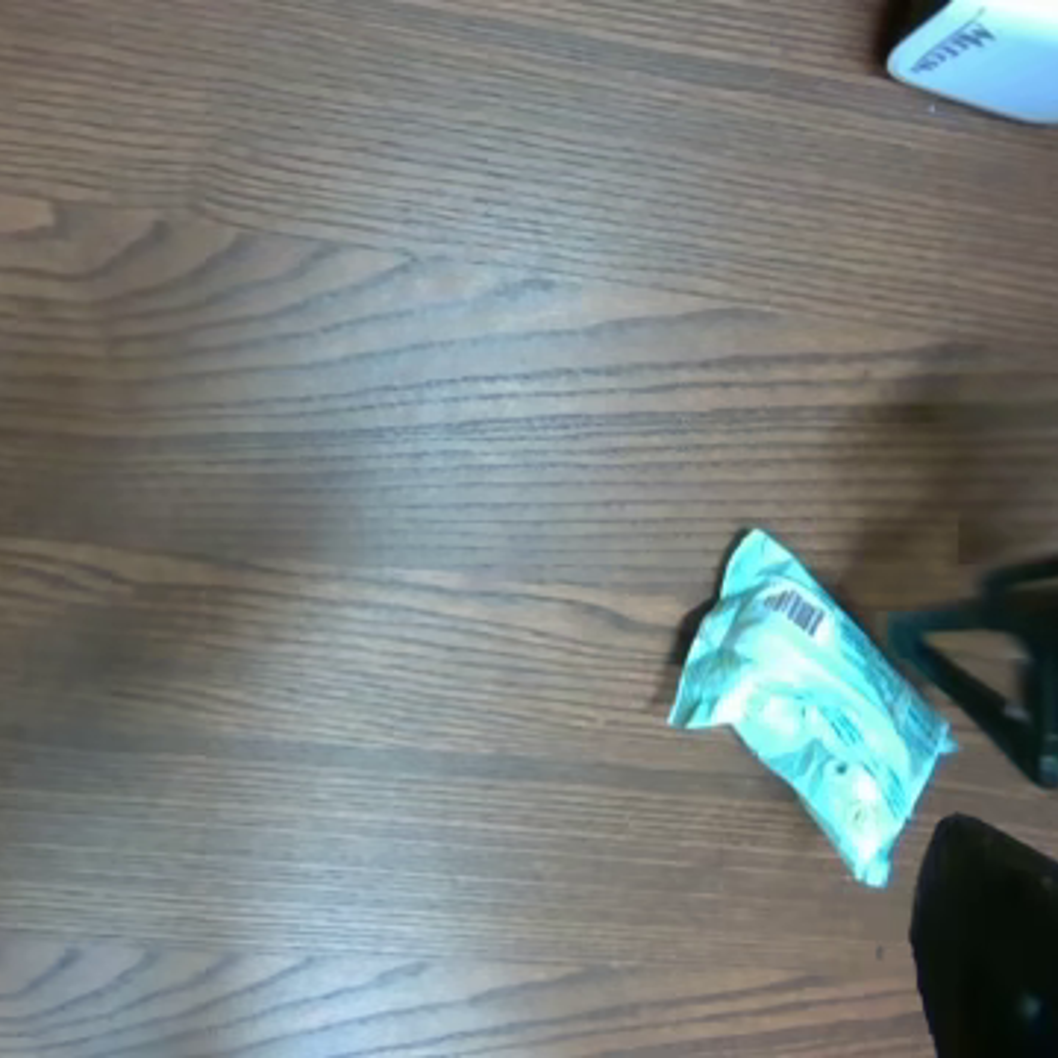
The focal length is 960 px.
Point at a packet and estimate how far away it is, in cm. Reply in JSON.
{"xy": [789, 677], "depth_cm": 37.5}
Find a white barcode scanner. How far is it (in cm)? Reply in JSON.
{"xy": [1035, 60], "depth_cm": 34.1}
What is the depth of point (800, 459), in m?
0.393
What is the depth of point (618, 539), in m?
0.387
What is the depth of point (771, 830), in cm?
41.3
